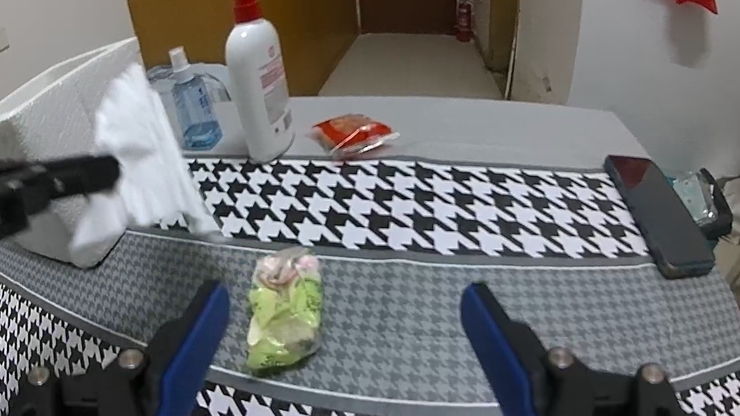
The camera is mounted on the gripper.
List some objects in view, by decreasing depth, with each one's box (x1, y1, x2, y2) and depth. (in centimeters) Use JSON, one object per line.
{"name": "clear blue bottle", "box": [170, 47, 223, 151], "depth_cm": 40.3}
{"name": "red snack packet", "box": [314, 114, 399, 159], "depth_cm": 35.7}
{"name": "green snack packet", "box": [247, 248, 323, 372], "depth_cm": 20.9}

